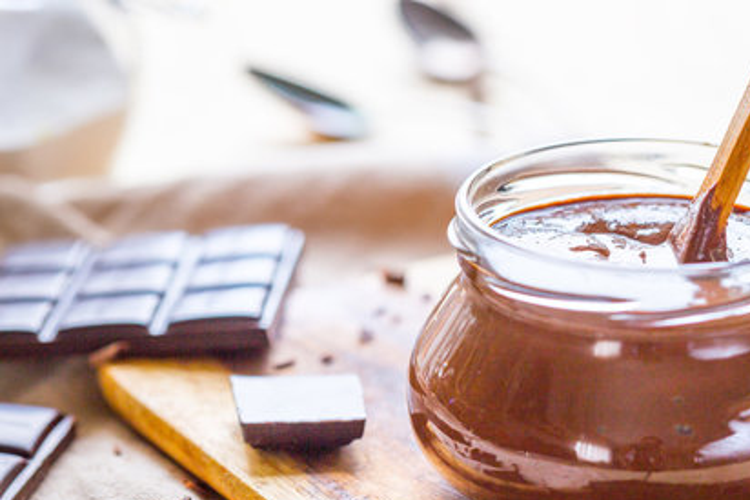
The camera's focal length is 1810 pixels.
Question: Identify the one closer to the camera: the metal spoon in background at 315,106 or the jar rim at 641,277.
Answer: the jar rim

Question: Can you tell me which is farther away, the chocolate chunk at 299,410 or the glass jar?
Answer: the chocolate chunk

